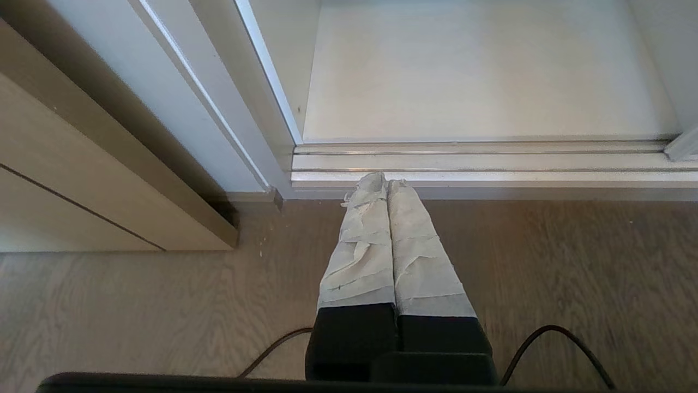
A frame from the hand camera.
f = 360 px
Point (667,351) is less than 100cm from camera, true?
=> yes
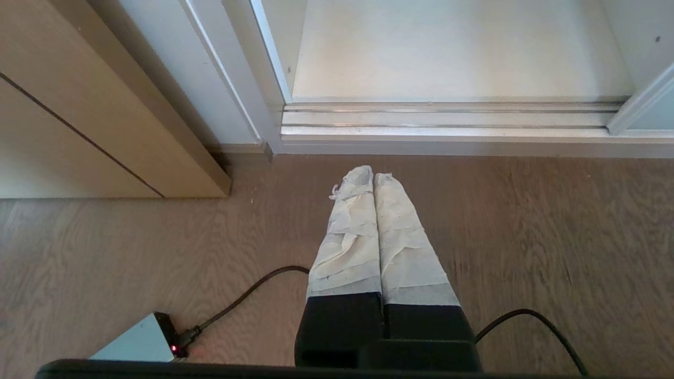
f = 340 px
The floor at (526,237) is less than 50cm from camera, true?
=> no
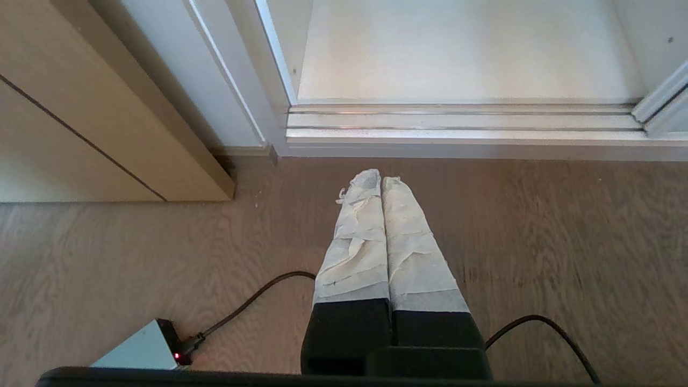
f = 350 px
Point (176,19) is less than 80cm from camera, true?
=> yes
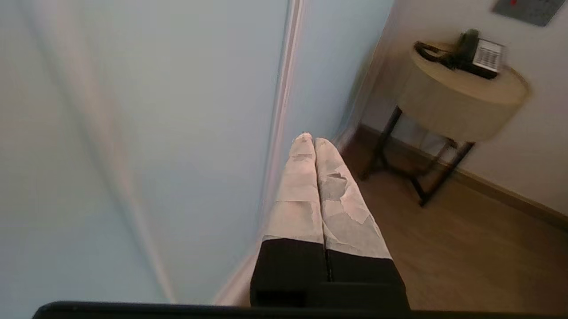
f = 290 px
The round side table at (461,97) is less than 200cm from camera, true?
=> yes
